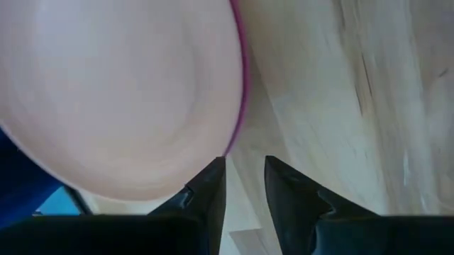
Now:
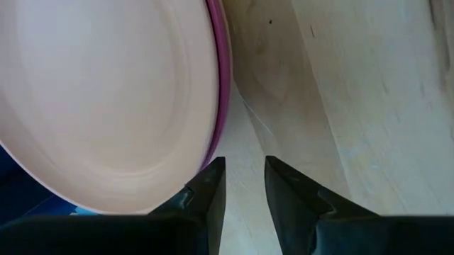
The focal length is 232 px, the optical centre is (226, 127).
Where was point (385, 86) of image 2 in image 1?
[301, 43]
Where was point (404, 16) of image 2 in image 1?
out of view
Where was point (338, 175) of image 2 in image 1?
[272, 124]
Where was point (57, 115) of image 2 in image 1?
[16, 76]
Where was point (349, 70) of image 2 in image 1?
[273, 30]
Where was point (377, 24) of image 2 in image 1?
out of view
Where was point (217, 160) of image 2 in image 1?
on the gripper
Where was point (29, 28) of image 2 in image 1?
out of view
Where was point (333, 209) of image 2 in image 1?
on the gripper
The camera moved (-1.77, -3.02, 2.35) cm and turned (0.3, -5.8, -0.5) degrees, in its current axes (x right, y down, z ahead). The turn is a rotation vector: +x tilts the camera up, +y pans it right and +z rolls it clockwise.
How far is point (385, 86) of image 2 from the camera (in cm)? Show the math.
Match in image 1: (301, 43)
Lens distortion: small
Without the rotation = (301, 43) rotated by (-0.3, 5.8, 0.5) degrees = (329, 42)
Shift in x = 329 - 385 = -56 px
Pixels from centre = 329 - 226 = 103 px
Depth = (focal length * move right - pixels from centre * move ahead) / shift = (232 * (-1.77) - 103 * 2.35) / (-56) = (-410.64 - 242.05) / (-56) = -652.69 / (-56) = 11.7 cm
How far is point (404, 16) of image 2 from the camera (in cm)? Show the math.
Match in image 1: out of view, so can't triangulate
Depth by eye: about 10.1 cm
